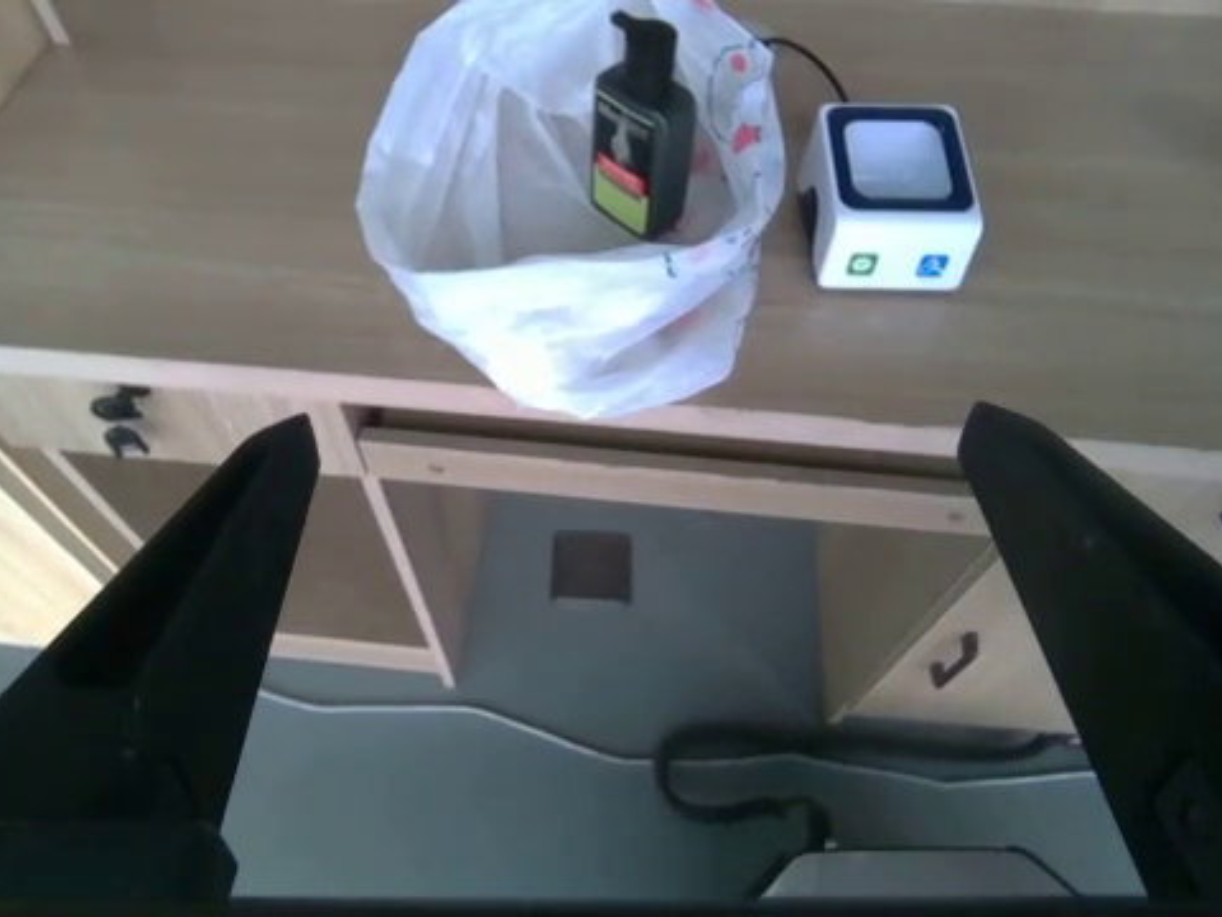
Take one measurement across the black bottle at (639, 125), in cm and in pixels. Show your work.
Actual span ≈ 6.5 cm
Edge pixels: (594, 124), (693, 128)
Span in pixels = sqrt((693 - 594)^2 + (128 - 124)^2) = 99 px
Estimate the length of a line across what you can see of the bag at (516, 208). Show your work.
Actual span ≈ 26.0 cm
Edge pixels: (357, 208), (775, 208)
Span in pixels = 775 - 357 = 418 px
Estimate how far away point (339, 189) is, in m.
0.60
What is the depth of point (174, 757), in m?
0.09
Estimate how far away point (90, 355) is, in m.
0.51
